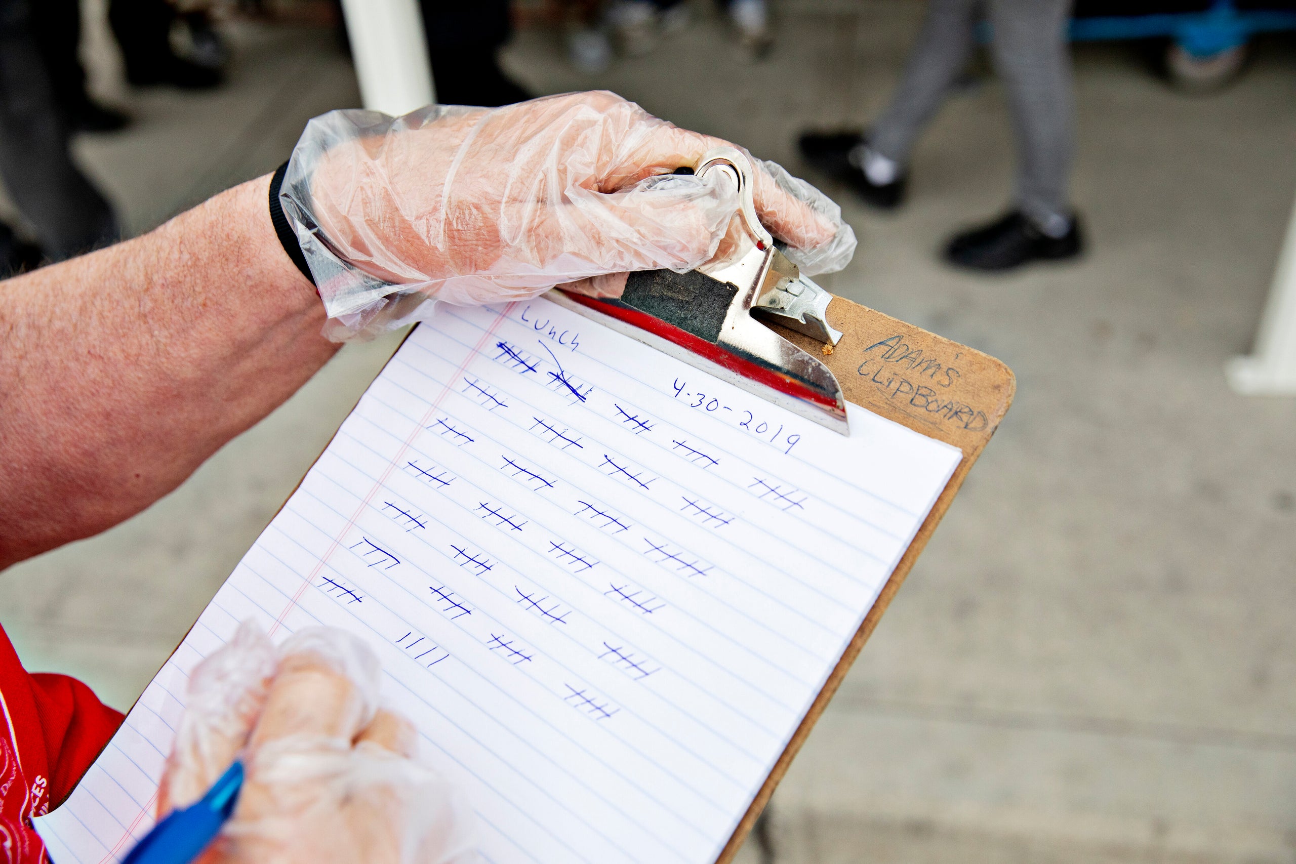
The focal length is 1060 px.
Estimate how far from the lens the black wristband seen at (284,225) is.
43.2 cm
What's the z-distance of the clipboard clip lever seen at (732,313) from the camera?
38.2 cm
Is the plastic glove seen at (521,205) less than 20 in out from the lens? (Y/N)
Y
